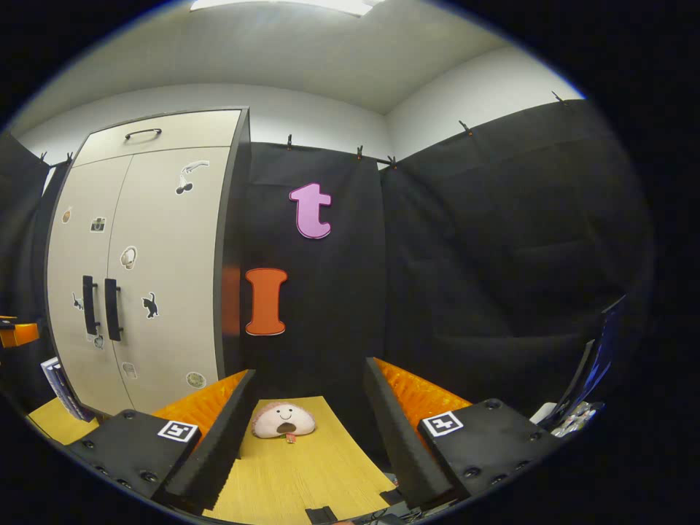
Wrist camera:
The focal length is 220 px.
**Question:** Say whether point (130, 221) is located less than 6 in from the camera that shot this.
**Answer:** No

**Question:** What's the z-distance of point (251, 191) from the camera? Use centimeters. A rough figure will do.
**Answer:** 86 cm

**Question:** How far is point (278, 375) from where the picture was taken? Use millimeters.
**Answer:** 795 mm

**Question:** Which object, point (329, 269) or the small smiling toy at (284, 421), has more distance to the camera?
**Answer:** Point (329, 269)

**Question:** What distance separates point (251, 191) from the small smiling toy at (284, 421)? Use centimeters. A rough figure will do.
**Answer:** 103 cm

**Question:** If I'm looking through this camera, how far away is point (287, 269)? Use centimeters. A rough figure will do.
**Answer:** 88 cm

